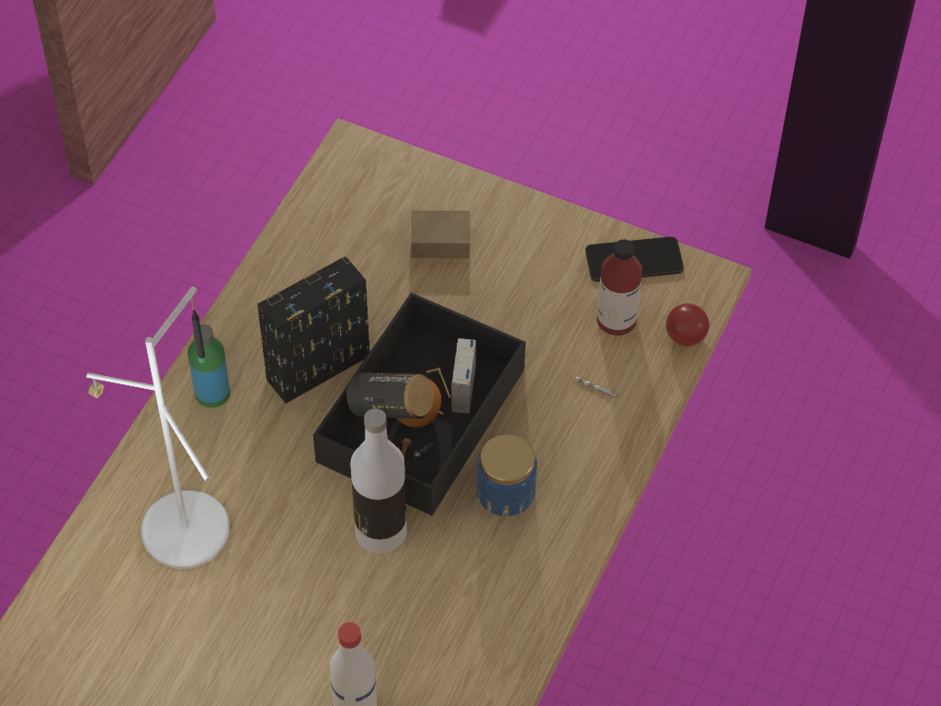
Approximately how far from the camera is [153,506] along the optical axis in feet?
10.583

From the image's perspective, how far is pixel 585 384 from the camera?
11.061 feet

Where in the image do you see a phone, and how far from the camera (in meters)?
(647, 254), 3.515 meters

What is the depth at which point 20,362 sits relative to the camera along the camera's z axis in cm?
442.3

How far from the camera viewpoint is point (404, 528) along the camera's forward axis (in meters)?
3.190

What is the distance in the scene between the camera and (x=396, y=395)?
3191 mm

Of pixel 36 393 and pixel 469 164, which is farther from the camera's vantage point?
pixel 469 164

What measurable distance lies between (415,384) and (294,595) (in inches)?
13.88

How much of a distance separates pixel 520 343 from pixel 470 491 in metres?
0.244

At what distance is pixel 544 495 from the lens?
3.259 m

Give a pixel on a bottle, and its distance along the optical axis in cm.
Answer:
(352, 670), 290.6 cm

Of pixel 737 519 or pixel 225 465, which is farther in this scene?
pixel 737 519

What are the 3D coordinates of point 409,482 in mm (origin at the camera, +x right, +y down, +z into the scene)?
(-89, 189, 3192)

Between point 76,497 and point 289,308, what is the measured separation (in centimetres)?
119.3

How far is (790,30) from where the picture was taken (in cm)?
497.4

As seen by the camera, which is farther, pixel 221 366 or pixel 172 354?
pixel 172 354

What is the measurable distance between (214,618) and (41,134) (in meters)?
1.939

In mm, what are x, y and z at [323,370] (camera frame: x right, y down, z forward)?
(-225, 28, 3351)

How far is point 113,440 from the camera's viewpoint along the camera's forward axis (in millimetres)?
4315
